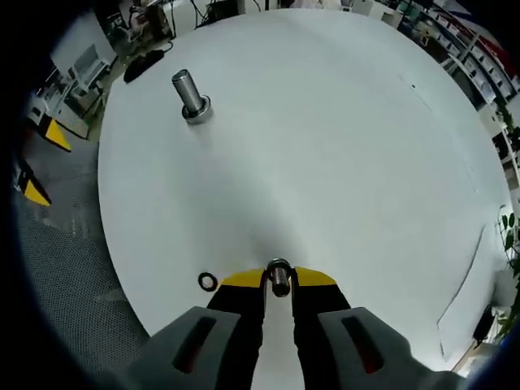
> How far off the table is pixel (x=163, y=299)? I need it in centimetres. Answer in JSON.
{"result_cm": 0.0}
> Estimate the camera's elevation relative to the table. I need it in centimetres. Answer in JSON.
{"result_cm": 14.9}
